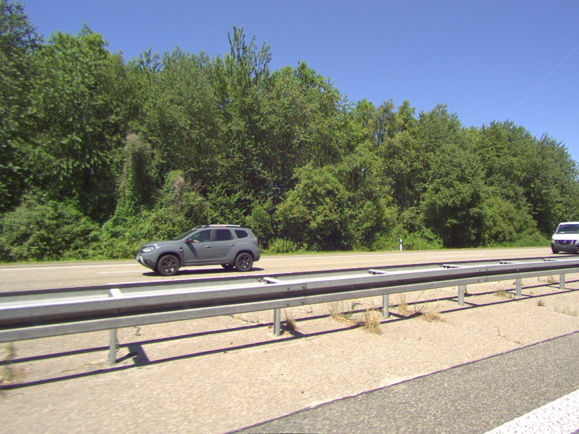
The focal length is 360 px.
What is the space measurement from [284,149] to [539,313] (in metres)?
29.0

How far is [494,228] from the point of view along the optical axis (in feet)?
142

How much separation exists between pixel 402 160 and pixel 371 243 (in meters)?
11.7

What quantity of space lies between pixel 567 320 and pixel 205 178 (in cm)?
2710

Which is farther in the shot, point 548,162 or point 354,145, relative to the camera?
point 548,162

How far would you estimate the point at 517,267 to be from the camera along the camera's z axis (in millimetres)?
7100

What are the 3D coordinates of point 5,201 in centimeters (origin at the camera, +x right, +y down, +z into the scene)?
(-1927, -101, 2426)

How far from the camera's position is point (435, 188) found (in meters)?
41.5

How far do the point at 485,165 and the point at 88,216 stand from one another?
47774 millimetres

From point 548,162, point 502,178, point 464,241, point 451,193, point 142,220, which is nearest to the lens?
point 142,220

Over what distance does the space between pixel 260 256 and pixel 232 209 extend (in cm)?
1676

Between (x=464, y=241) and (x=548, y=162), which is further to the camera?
(x=548, y=162)

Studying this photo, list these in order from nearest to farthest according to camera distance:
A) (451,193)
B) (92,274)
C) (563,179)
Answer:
(92,274) → (451,193) → (563,179)

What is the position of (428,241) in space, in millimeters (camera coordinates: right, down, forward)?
(16173, 2705, 41311)

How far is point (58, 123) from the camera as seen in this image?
1097 inches

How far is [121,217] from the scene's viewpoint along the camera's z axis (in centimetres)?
2496

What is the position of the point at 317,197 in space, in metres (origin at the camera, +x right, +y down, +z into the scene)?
(2.47, -1.64, 31.76)

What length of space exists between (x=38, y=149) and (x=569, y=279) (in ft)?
90.1

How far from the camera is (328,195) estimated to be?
31.6 m

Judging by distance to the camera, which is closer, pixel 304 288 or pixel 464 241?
pixel 304 288

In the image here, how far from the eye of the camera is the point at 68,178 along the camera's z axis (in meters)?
24.7

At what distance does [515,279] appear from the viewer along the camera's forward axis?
780 cm

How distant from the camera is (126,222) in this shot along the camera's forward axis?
981 inches
